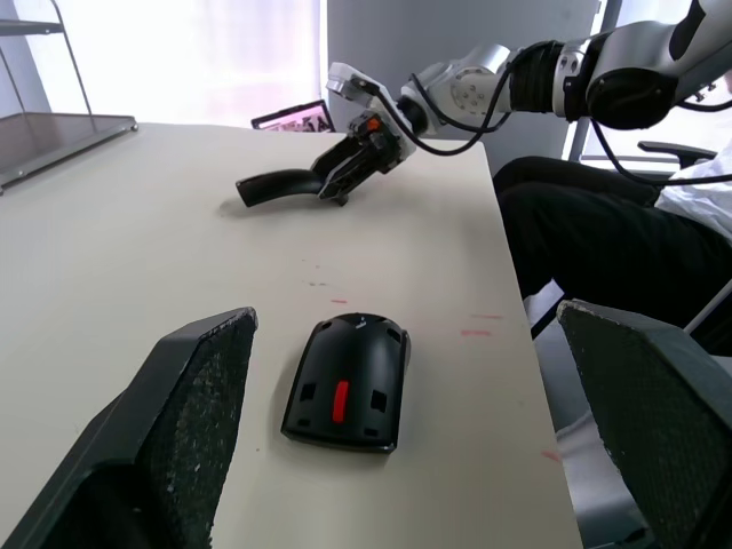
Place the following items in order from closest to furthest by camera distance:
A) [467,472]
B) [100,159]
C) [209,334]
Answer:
[209,334] < [467,472] < [100,159]

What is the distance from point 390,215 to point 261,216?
0.435ft

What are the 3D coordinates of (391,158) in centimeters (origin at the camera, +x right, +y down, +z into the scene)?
(2.6, -12.3, 46.8)

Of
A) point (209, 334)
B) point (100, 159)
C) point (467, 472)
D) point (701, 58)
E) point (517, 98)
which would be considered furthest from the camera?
point (100, 159)

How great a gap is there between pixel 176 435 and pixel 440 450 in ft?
0.599

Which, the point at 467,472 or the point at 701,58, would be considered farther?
the point at 701,58

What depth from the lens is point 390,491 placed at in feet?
0.667

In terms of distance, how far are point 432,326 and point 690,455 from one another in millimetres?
248

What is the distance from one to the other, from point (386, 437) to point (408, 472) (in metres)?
0.019

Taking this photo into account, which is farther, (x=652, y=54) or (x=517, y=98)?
(x=517, y=98)

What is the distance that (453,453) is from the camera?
221 millimetres

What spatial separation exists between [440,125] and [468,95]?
4.6 cm

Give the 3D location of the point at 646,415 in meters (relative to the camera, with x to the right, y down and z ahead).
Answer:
(0.045, 0.022, 0.072)

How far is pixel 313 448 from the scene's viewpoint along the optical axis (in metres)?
0.223

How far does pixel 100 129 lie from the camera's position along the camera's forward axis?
27.31 inches

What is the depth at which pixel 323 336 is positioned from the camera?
26.3 centimetres

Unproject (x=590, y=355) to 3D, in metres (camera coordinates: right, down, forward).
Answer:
(0.045, 0.016, 0.091)

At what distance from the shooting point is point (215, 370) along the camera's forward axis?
0.261ft

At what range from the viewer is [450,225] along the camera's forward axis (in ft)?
1.464

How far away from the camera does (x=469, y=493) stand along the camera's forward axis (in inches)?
7.97

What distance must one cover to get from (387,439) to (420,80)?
39.3 centimetres

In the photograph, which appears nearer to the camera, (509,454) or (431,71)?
(509,454)

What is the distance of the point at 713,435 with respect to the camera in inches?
2.44
